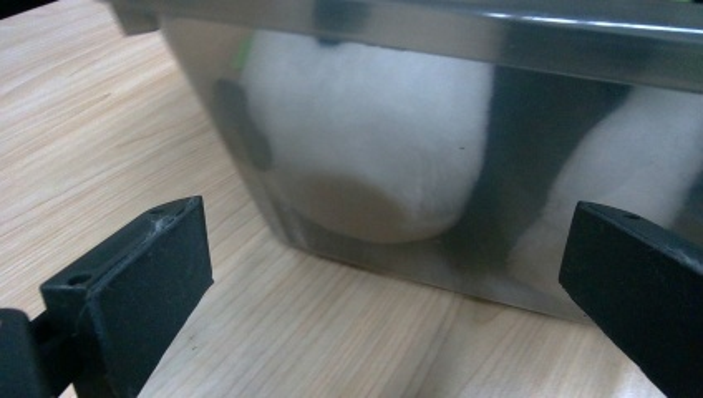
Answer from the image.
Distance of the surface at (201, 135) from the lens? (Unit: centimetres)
23.0 centimetres

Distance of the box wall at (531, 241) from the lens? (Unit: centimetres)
10.6 centimetres

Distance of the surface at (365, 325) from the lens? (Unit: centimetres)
15.3 centimetres

